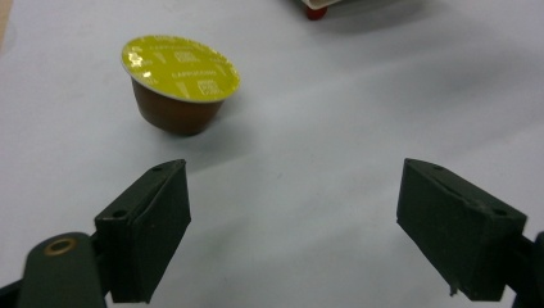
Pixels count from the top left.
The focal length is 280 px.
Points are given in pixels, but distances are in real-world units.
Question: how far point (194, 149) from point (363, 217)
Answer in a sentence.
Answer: The 3D distance between point (194, 149) and point (363, 217) comes to 9.0 cm.

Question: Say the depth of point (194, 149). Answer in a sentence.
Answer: The depth at point (194, 149) is 14.7 cm.

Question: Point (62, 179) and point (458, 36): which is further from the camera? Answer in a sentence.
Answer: Of point (62, 179) and point (458, 36), the more remote from the camera is point (458, 36).

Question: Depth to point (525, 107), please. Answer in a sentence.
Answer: The camera sees point (525, 107) at a depth of 16.8 cm.

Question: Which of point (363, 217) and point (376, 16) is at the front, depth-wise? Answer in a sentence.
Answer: In this photo, of point (363, 217) and point (376, 16), the one closer to the camera is point (363, 217).

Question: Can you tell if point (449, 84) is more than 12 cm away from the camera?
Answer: Yep.

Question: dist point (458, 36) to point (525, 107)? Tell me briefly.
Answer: Straight-line distance, point (458, 36) to point (525, 107): 7.6 cm.

